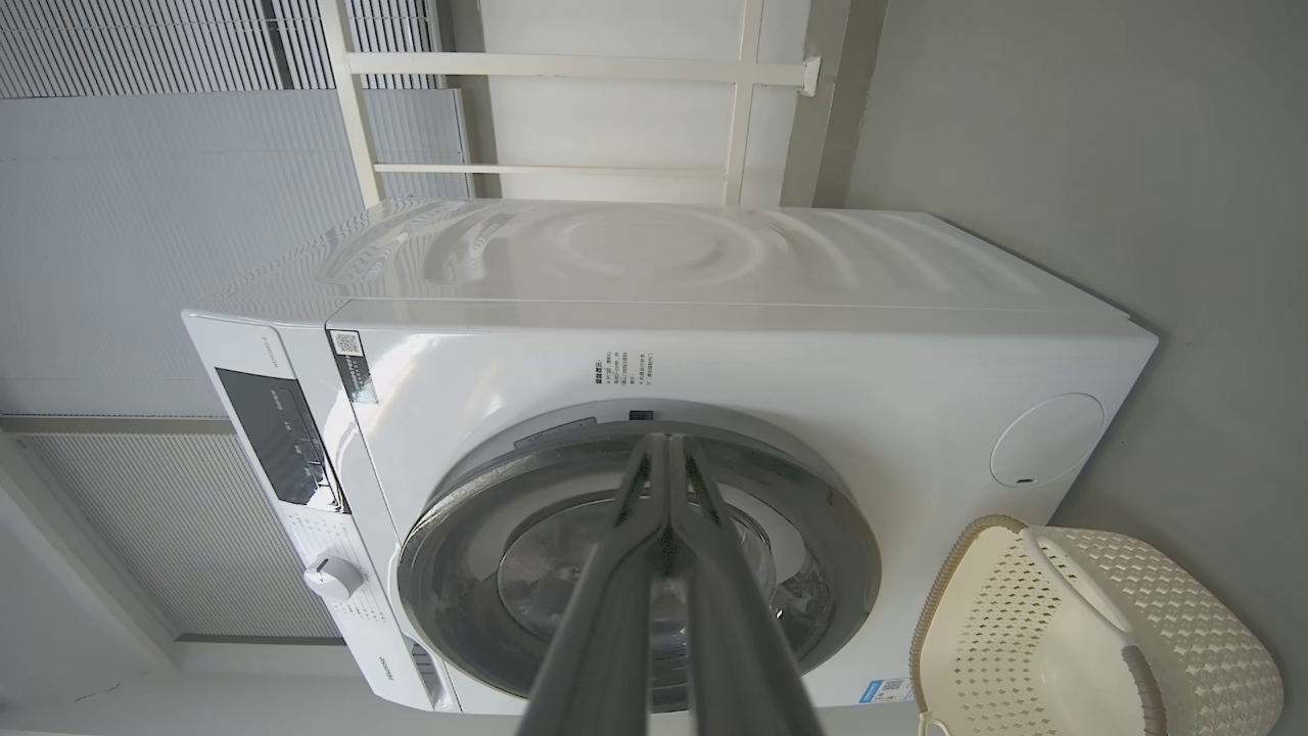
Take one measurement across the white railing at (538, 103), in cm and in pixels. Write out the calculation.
Physical span ≈ 72.9 cm
Edge pixels: (339, 103), (751, 103)
Span in pixels = 751 - 339 = 412 px
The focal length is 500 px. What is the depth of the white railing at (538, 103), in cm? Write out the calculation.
Depth = focal length * physical span / span in pixels = 500 * 72.9 / 412 = 88.5 cm
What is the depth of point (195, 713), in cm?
149.7
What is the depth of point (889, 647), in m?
0.584
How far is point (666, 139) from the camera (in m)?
1.032
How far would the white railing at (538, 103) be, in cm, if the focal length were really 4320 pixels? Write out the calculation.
Depth = focal length * physical span / span in pixels = 4320 * 72.9 / 412 = 764.4 cm
